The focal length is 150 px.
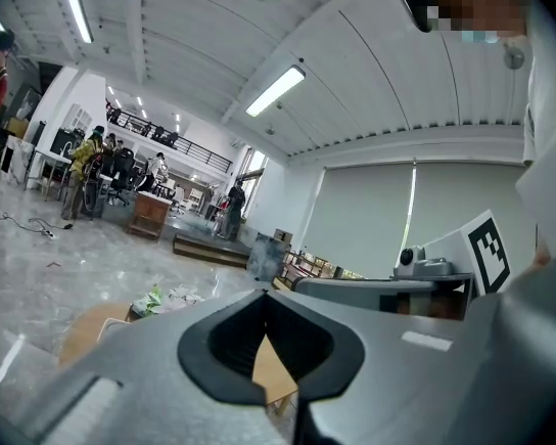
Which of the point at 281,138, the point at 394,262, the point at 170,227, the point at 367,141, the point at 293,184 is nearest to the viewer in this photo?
the point at 394,262

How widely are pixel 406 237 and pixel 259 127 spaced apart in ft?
10.989

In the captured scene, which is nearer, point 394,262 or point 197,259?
point 394,262

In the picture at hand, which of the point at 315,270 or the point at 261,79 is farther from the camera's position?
the point at 315,270

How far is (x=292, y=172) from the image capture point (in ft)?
12.463

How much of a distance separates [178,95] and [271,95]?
2.221m

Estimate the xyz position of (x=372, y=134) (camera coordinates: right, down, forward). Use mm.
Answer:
(1596, -1432, 2144)

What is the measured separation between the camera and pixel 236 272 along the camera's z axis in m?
2.738

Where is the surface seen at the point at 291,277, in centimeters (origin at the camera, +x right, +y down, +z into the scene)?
(26.3, 102.6, 278.5)

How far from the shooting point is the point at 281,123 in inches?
104.47

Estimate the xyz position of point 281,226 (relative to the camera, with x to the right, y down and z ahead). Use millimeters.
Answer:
(83, 94, 3521)

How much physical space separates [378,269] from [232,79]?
11.783 feet

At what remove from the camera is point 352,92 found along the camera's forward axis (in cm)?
153.3

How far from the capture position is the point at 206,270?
2277mm

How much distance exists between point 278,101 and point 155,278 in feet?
10.006

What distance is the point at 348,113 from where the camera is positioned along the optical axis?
6.258ft

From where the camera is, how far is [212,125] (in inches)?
112.55

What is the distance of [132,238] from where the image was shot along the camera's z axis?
190.6 centimetres

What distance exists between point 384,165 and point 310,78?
178.9 centimetres

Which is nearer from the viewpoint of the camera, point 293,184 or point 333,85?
point 333,85

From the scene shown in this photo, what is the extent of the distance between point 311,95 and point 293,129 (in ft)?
3.125

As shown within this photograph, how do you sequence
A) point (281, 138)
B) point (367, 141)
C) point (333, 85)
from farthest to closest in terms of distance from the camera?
point (281, 138), point (367, 141), point (333, 85)

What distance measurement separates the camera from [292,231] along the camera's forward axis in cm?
322.4
